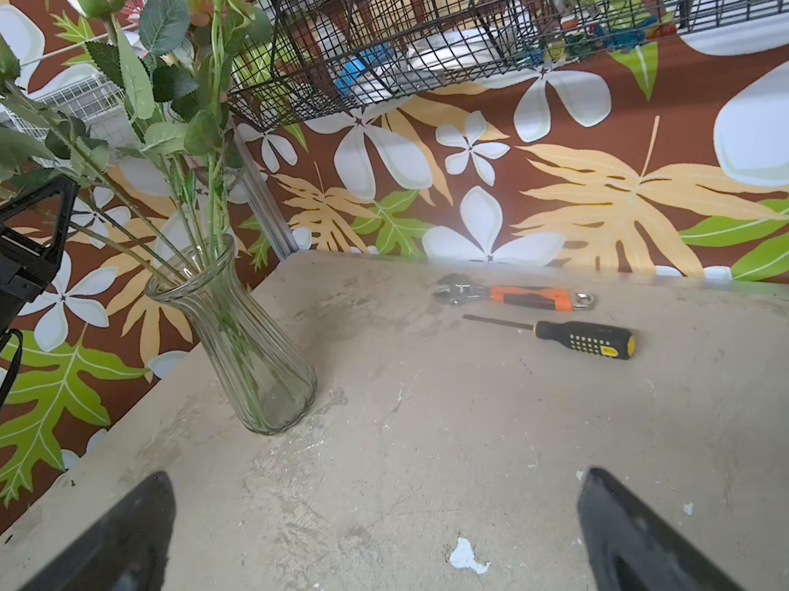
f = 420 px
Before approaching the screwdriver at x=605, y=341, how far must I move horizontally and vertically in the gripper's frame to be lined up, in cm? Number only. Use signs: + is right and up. (22.0, -15.8)
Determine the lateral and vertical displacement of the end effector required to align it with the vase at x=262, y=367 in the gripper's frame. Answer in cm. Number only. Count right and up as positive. (-12.8, -22.5)
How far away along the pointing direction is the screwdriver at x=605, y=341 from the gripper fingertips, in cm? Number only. 26.3
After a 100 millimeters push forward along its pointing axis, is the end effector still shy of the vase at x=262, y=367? Yes
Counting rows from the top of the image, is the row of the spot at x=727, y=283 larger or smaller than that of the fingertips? Smaller
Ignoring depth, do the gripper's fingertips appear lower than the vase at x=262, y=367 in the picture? Yes
